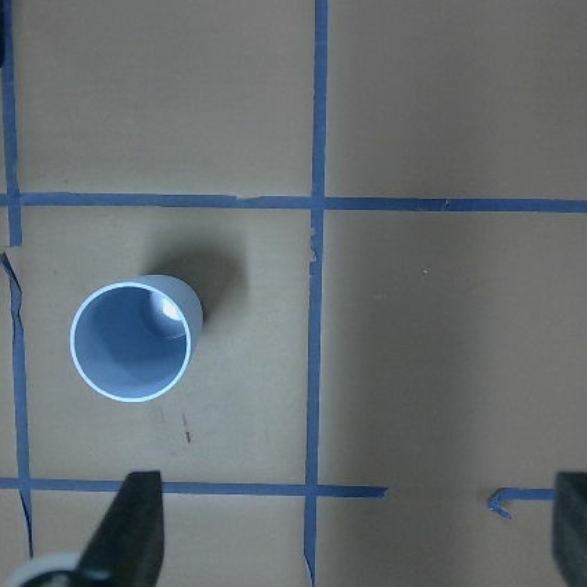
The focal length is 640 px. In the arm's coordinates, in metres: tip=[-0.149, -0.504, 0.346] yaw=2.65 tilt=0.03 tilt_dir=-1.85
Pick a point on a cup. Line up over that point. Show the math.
Cup: pixel (136, 330)
Going straight down, the gripper lands at: (325, 294)
Offset right in the picture ≈ -0.150 m
Offset up in the picture ≈ -0.025 m
Picture right, in the arm's axes = (cos(yaw), sin(yaw)) = (cos(2.65), sin(2.65)) = (-0.882, 0.472)
Picture up, in the arm's axes = (-sin(yaw), cos(yaw)) = (-0.472, -0.882)
Move = offset right × picture right + offset up × picture up = -0.150 × (-0.882, 0.472) + (-0.025) × (-0.472, -0.882) = (0.144, -0.049) m
Goal = tip + move = (-0.149, -0.504) + (0.144, -0.049) = (-0.005, -0.553) m
Distance to move = √(0.144² + (-0.049)²) = 0.152 m
Already lined up (within 0.02 m)? 0.152 ≥ 0.02, so no
